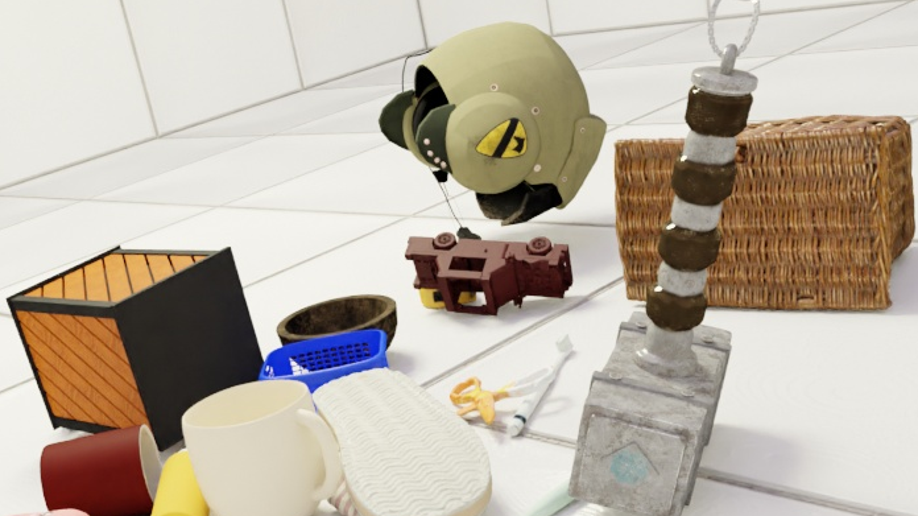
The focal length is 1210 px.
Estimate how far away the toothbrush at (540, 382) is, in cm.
104.4
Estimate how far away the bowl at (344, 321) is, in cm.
119.8
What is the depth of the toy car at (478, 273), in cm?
125.8
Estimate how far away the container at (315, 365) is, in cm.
109.6
